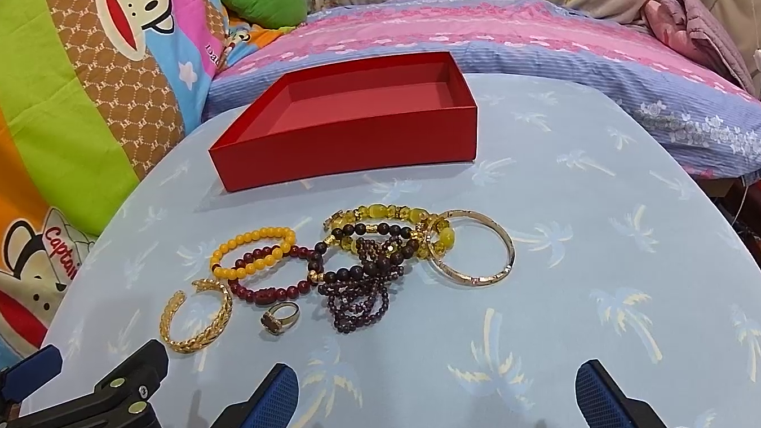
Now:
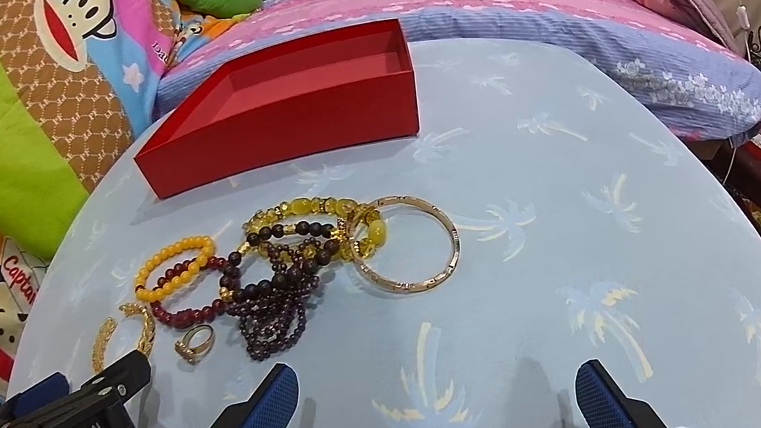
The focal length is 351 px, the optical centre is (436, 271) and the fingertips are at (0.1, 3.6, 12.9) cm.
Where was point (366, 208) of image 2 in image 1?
[437, 218]
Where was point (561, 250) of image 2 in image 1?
[593, 262]
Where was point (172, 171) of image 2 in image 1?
[242, 169]
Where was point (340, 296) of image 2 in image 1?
[417, 285]
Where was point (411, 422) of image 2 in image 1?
[480, 382]
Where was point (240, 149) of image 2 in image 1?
[311, 156]
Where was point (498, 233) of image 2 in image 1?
[544, 246]
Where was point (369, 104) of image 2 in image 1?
[437, 131]
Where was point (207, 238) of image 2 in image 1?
[288, 230]
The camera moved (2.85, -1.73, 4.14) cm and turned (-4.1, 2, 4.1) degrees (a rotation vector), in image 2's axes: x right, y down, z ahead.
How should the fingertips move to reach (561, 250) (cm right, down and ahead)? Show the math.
Match in image 1: (593, 262)
Lens distortion: small
With the camera's turn undone = (593, 262) rotated by (4.1, -2, -4.1) degrees = (577, 226)
Disparity in y = 226 - 250 = -24 px
Pixels from centre = 226 - 271 = -45 px
Depth = (focal length × move down - pixels from centre × move ahead) / disparity = (351 × (-1.73) - (-45) × 4.14) / (-24) = (-607.23 - (-186.3)) / (-24) = -420.93 / (-24) = 17.5 cm
Right of the camera ≈ 6.5 cm
Down from the camera ≈ -1.1 cm
From the fingertips = (right, down, depth) - fingertips = (6.5, -1.1, 17.5) - (0.1, 3.6, 12.9) = (6.4, -4.7, 4.6) cm
Between the fingers? no
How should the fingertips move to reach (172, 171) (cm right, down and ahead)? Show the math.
Match in image 1: (242, 169)
Lens distortion: too large to triangulate
Estimated depth ≈ 21.7 cm
Right of the camera ≈ -21.6 cm
Down from the camera ≈ -8.2 cm
From the fingertips = (right, down, depth) - fingertips = (-21.6, -8.2, 21.7) - (0.1, 3.6, 12.9) = (-21.7, -11.8, 8.8) cm
Between the fingers? no
